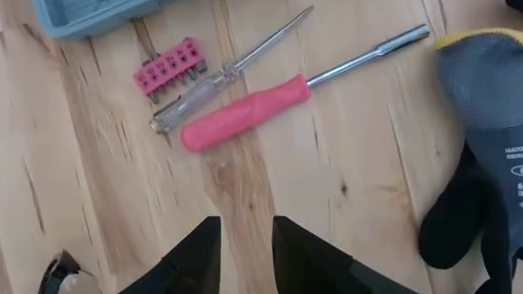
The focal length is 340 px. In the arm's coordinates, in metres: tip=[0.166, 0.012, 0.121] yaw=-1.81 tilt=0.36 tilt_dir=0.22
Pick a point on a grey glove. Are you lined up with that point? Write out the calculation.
Grey glove: at (492, 128)
Spot straight below the gripper: (259, 191)
Error right in the image ≈ 0.129 m
Error up in the image ≈ 0.040 m
Image right, in the arm's axes = (cos(yaw), sin(yaw)) = (cos(-1.81), sin(-1.81)) = (-0.237, -0.972)
Image up, in the arm's axes = (-sin(yaw), cos(yaw)) = (0.972, -0.237)
Move = error right × image right + error up × image up = 0.129 × (-0.237, -0.972) + 0.040 × (0.972, -0.237) = (0.008, -0.135) m
New position = tip + move = (0.166, 0.012) + (0.008, -0.135) = (0.174, -0.123) m
Length of the move = √(0.008² + (-0.135)²) = 0.135 m
Lined up (within 0.02 m)? 0.135 ≥ 0.02, so no
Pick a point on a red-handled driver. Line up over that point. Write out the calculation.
Red-handled driver: at (275, 100)
Spot straight below the gripper: (259, 191)
Error right in the image ≈ 0.009 m
Error up in the image ≈ 0.059 m
Image right, in the arm's axes = (cos(yaw), sin(yaw)) = (cos(-1.81), sin(-1.81)) = (-0.237, -0.972)
Image up, in the arm's axes = (-sin(yaw), cos(yaw)) = (0.972, -0.237)
Move = error right × image right + error up × image up = 0.009 × (-0.237, -0.972) + 0.059 × (0.972, -0.237) = (0.055, -0.023) m
New position = tip + move = (0.166, 0.012) + (0.055, -0.023) = (0.221, -0.011) m
Length of the move = √(0.055² + (-0.023)²) = 0.060 m
Lined up before moving (within 0.02 m)? 0.060 ≥ 0.02, so no
